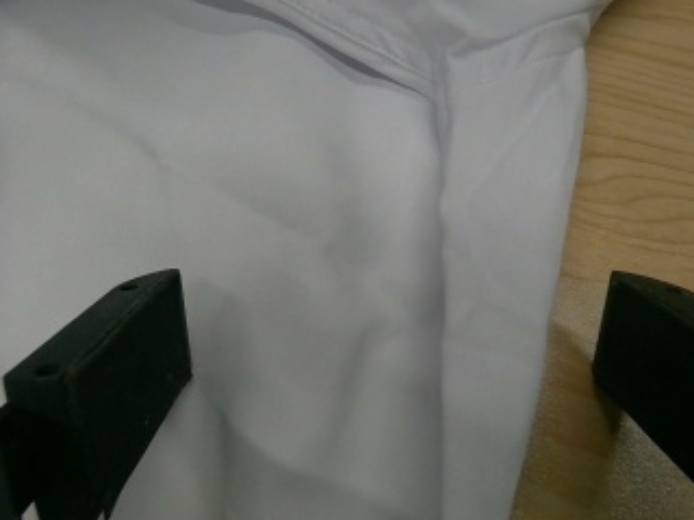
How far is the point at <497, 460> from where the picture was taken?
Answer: approximately 0.082 m
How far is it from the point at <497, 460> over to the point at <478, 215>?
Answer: approximately 0.048 m
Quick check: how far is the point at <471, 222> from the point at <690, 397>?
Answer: approximately 0.048 m
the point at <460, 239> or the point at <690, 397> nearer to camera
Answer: the point at <690, 397>
